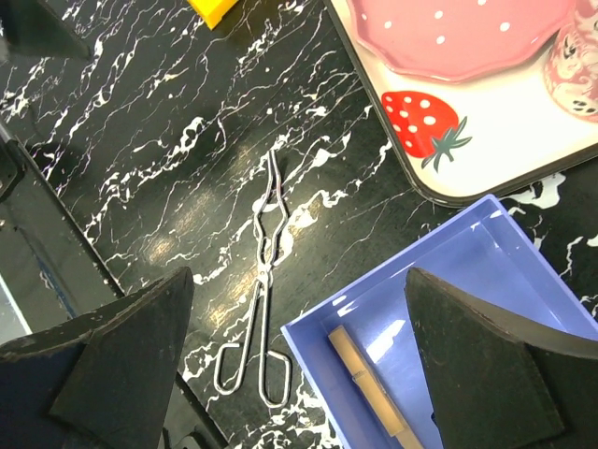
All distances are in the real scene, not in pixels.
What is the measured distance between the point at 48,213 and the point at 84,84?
0.586 feet

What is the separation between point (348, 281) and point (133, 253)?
24.9cm

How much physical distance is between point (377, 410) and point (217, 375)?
0.510 feet

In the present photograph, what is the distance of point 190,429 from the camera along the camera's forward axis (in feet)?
1.15

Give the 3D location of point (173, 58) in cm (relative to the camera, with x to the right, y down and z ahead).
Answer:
(-15.7, -20.6, 44.0)

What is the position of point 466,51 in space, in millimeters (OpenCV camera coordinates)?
(140, -150, 309)

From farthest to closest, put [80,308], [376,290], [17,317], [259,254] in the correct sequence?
1. [17,317]
2. [80,308]
3. [259,254]
4. [376,290]

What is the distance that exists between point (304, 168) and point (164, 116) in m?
0.19

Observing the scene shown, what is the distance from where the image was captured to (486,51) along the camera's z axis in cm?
30.4

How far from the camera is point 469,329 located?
92 millimetres

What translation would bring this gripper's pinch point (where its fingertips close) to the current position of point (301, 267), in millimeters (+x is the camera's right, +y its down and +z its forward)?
(1, 17, 193)

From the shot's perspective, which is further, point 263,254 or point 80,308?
point 80,308

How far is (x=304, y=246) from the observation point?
344 mm

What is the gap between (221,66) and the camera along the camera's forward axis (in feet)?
1.35

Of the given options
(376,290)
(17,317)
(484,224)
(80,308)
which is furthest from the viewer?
(17,317)

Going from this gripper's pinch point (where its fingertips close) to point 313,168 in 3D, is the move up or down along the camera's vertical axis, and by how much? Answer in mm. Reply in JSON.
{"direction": "up", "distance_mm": 77}

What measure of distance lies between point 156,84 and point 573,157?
435 millimetres

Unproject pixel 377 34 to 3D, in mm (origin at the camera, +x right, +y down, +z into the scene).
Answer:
(70, -181, 338)

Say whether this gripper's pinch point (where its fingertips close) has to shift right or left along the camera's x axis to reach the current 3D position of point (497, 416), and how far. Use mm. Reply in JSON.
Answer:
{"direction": "right", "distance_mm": 44}

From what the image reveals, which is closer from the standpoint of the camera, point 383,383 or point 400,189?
point 383,383

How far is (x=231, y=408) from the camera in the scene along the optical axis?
34.2 cm

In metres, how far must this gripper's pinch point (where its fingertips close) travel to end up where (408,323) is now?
0.18

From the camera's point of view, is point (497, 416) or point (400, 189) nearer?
point (497, 416)

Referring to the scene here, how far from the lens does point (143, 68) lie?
0.46 metres

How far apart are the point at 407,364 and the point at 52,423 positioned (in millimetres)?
272

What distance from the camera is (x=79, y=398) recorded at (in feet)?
0.24

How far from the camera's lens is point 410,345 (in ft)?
0.96
